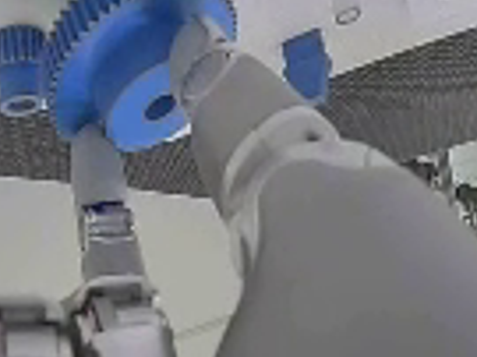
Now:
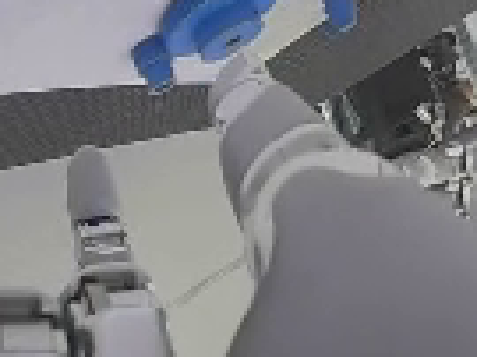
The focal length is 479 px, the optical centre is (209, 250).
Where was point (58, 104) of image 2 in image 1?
out of view
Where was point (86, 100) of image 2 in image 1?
out of view
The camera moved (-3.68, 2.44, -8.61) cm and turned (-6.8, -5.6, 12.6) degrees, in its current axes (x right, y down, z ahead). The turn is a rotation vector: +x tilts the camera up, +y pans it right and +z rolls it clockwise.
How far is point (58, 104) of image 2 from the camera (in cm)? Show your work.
Same point in image 1: out of view, so can't triangulate
Depth by eye ≈ 27.5 cm
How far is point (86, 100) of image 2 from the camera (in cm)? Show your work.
Same point in image 1: out of view, so can't triangulate
Depth by eye ≈ 29.3 cm
